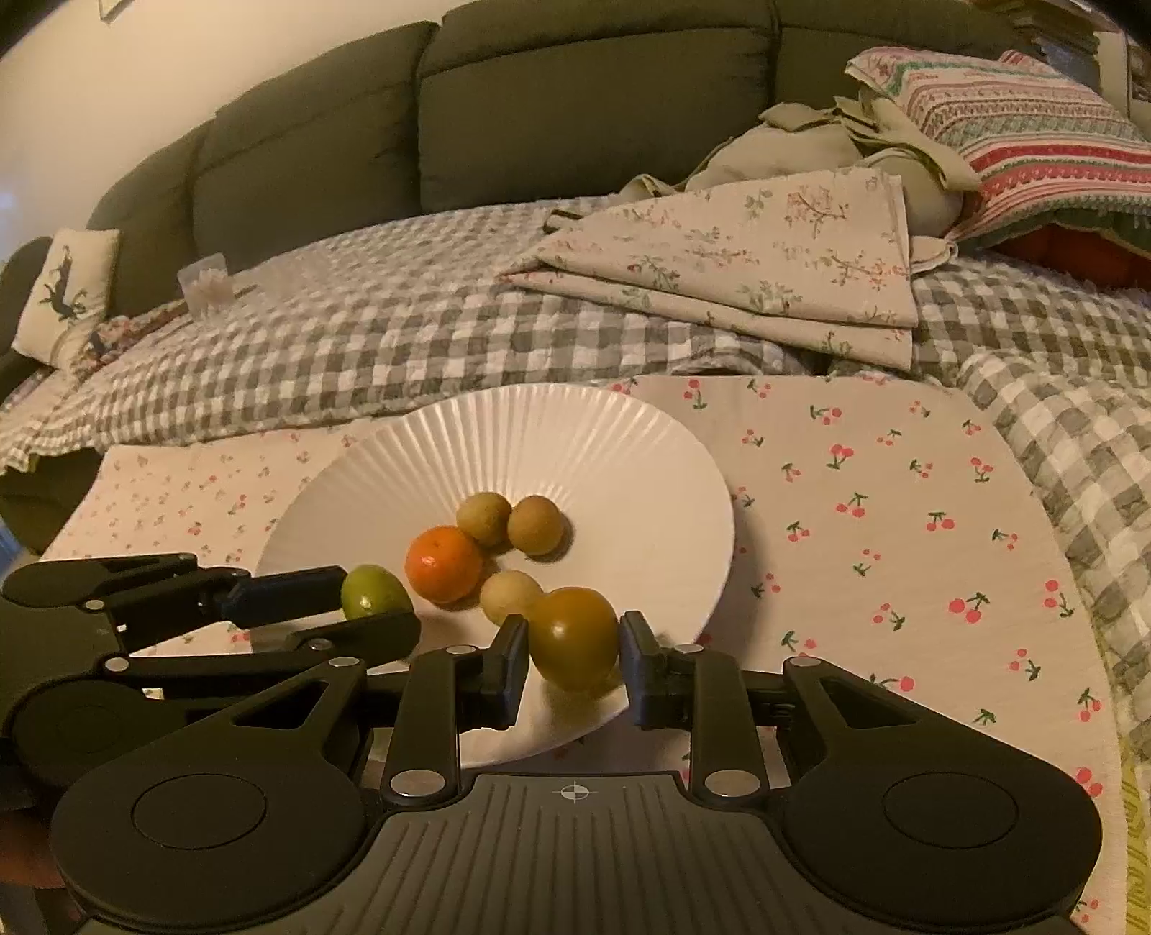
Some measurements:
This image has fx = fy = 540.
Question: Is the olive-yellow fruit at (537,523) thinner than 0.04m across? Yes or no?
Answer: Yes.

Question: What displacement of the yellow fruit at (481,514), in camera-frame left/right, up/down and forward/back, would make it coincide with the olive-yellow fruit at (537,523)? Roughly is fine.
Answer: Right by 0.03m, down by 0.00m, back by 0.01m.

Question: Using the wrist camera's axes, express the position of the white plate at (645,501) relative to the olive-yellow fruit at (537,523) as left/right, up/down and forward/back distances. Roughly is fine.
Answer: Right by 0.05m, up by 0.01m, back by 0.00m.

